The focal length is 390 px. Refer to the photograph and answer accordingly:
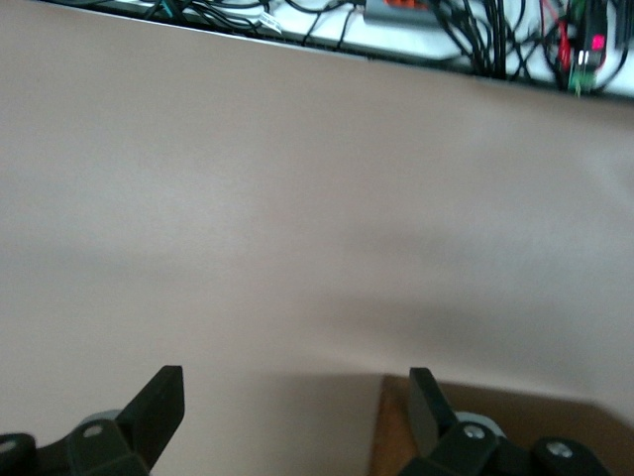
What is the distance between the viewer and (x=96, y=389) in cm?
44.4

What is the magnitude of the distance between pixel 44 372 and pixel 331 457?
35.0cm

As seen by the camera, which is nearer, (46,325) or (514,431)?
(514,431)

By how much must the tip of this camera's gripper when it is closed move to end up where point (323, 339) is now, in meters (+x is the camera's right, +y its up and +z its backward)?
(0.014, -0.050, -0.281)

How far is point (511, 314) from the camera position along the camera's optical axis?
0.447 metres

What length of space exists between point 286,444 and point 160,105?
418mm

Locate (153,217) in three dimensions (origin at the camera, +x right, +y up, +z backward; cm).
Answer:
(-19.1, 2.8, -43.7)

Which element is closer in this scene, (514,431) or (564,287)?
(514,431)

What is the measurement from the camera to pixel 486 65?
44.1cm

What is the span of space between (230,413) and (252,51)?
41.8cm

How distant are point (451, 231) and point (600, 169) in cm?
19.0

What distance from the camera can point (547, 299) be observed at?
44.7cm

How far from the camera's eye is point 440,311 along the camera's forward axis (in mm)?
446

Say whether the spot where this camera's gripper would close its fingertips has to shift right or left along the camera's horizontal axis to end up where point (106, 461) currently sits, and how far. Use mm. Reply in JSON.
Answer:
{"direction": "left", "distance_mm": 38}

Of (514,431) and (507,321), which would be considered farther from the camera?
(507,321)

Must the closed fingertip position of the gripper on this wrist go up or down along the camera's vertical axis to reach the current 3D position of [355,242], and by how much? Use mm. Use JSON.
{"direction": "up", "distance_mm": 62}

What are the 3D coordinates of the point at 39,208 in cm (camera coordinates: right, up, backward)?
(-32.1, 3.8, -43.5)

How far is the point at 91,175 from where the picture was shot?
1.426ft

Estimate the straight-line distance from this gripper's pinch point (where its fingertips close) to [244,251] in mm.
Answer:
291

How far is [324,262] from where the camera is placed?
44.2 cm

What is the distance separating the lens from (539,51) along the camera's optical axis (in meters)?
0.441

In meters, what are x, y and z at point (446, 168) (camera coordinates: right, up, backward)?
(0.145, 0.085, -0.440)

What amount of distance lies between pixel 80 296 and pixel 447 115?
47.0cm

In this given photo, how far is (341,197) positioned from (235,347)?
0.212m

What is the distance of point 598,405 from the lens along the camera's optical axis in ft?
1.484
